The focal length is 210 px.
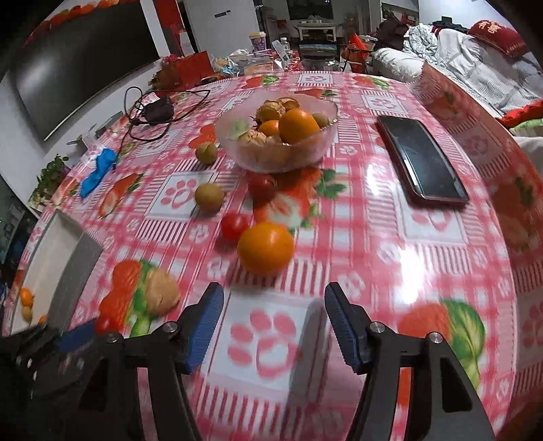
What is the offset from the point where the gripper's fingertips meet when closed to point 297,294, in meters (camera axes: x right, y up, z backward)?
(0.014, -0.004, -0.001)

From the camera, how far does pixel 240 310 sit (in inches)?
5.10

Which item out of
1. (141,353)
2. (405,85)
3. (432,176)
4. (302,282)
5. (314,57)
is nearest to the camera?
(141,353)

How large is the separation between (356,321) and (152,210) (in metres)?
0.21

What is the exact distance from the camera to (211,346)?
11.8 cm

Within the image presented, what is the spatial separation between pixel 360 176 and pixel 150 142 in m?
0.35

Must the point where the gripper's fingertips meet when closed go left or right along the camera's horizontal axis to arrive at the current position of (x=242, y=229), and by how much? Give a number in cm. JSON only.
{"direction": "left", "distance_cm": 2.3}

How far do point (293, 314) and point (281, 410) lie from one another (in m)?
0.06

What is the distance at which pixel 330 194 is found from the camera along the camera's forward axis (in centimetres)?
17.2

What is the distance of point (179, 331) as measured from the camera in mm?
72

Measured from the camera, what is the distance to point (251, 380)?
0.10 meters

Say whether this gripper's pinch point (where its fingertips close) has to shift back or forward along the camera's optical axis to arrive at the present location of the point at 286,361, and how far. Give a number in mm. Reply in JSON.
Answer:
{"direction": "back", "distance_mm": 22}

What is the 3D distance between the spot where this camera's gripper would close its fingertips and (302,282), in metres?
0.02

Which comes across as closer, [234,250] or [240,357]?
[240,357]

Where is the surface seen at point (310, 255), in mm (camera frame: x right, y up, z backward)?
(26, -17, -144)

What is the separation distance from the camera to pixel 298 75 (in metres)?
0.38

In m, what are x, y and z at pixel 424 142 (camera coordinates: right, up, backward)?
(0.179, 0.106, -0.185)

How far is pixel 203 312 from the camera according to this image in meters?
0.09

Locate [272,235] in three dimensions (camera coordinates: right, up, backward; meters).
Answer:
(-0.001, -0.002, -0.123)

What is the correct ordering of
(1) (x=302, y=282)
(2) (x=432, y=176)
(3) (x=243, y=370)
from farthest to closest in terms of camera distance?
1. (2) (x=432, y=176)
2. (1) (x=302, y=282)
3. (3) (x=243, y=370)

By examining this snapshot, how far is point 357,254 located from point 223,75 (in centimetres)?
96.0

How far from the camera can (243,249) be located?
0.12 m

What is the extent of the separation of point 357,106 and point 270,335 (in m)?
0.33

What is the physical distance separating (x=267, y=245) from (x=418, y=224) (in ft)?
0.41

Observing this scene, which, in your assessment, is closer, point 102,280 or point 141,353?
point 141,353

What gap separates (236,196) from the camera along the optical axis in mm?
188

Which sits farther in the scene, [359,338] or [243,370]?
[243,370]
